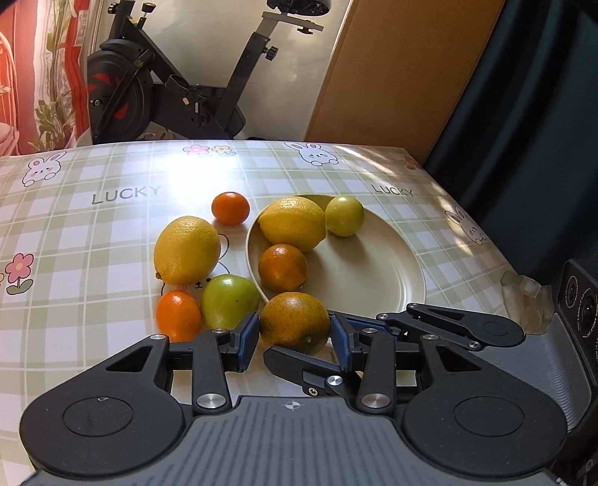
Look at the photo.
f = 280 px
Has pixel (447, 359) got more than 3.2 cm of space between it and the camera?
yes
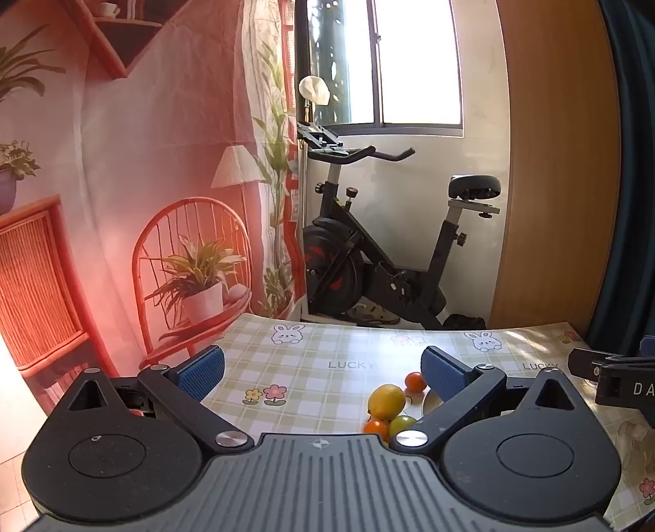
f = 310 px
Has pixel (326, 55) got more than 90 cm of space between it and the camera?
yes
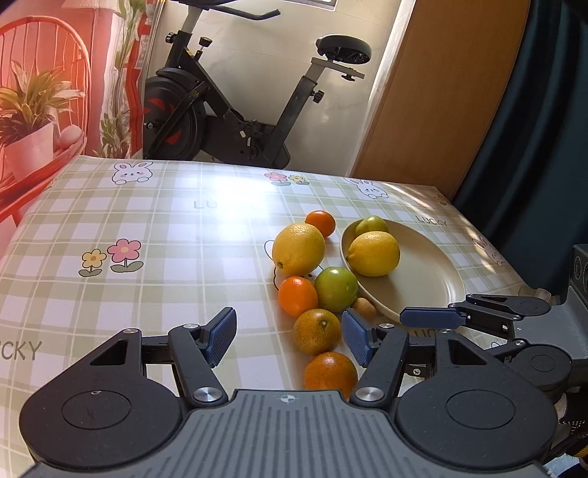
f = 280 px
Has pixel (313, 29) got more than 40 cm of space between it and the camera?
yes
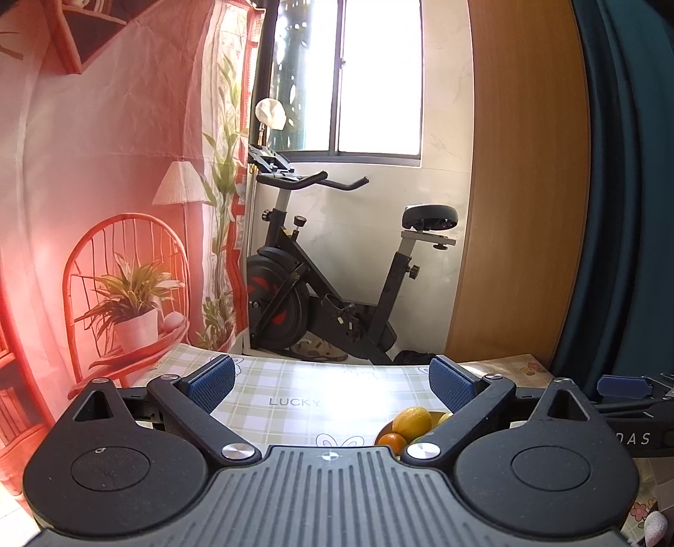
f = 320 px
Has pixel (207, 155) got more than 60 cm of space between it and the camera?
yes
